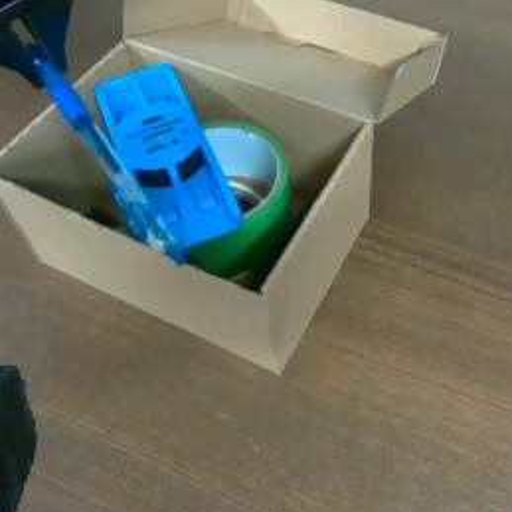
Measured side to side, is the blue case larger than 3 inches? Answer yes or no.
no
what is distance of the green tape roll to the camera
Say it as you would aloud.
fifteen inches
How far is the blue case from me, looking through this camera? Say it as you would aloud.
sixteen inches
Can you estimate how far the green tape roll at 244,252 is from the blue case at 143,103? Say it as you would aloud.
five inches
